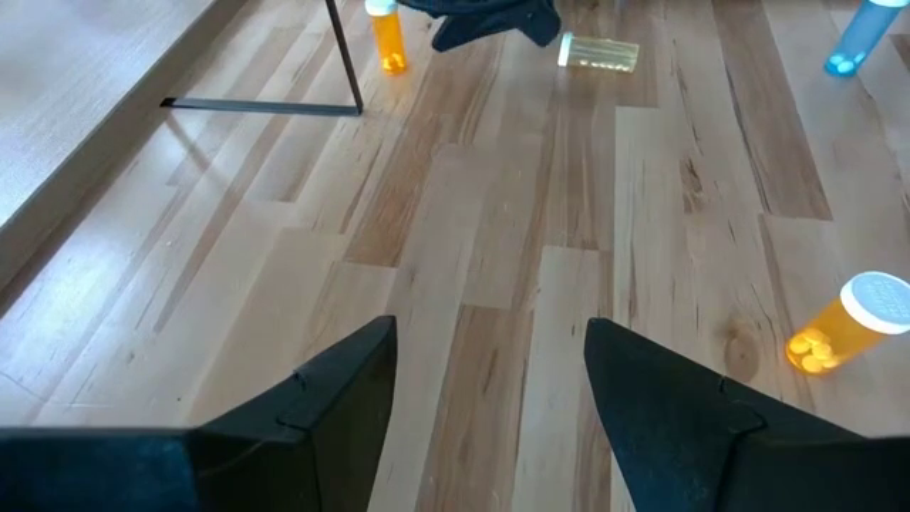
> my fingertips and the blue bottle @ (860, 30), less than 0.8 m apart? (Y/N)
Y
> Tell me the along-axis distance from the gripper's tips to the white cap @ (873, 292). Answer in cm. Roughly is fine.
Roughly 8 cm ahead of the tips.
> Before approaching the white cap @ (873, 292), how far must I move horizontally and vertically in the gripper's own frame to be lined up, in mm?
Move the gripper 164 mm right and 23 mm down.
